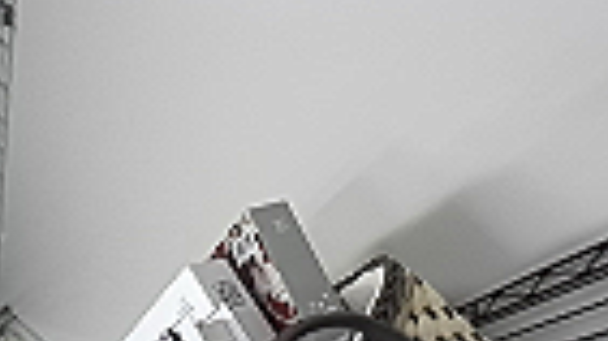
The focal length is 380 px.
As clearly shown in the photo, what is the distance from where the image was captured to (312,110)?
1.466 feet

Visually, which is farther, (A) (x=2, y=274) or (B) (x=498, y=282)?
(A) (x=2, y=274)

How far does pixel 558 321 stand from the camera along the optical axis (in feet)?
1.380

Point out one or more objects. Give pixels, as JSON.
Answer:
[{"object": "basket", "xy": [424, 312]}, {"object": "wire level", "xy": [579, 269]}]

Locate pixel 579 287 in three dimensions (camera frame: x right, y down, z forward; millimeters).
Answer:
(288, 122, 393)

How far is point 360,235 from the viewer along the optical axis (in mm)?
504

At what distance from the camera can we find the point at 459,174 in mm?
408

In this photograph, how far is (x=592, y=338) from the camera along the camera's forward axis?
40.9 cm

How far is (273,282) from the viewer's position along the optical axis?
11.09 inches

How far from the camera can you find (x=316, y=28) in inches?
15.59

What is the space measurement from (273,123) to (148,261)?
0.477 meters

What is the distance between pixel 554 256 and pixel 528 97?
0.180 m

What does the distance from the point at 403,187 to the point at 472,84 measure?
0.139 meters

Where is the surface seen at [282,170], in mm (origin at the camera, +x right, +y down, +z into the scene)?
(-29, 0, 508)

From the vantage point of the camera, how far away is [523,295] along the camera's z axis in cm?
42.5

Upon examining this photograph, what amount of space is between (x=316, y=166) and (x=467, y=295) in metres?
0.250

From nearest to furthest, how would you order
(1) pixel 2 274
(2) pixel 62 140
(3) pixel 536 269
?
(3) pixel 536 269, (2) pixel 62 140, (1) pixel 2 274

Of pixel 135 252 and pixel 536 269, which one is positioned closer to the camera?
pixel 536 269
